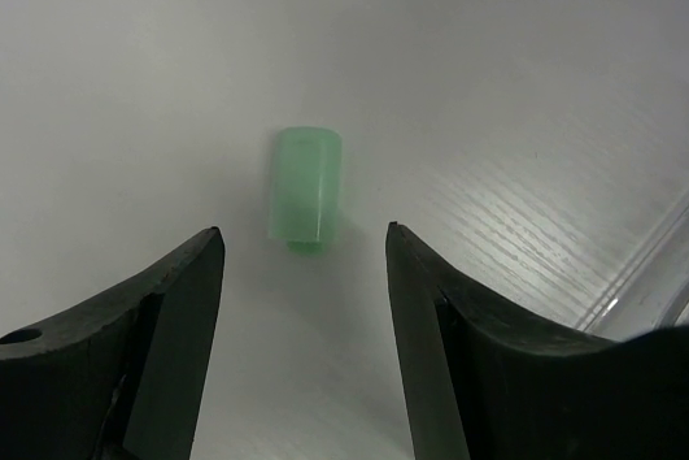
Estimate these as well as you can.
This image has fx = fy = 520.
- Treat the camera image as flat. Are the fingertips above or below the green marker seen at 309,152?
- below
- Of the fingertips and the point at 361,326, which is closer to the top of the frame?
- the fingertips
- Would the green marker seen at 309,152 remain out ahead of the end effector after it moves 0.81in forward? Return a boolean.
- true
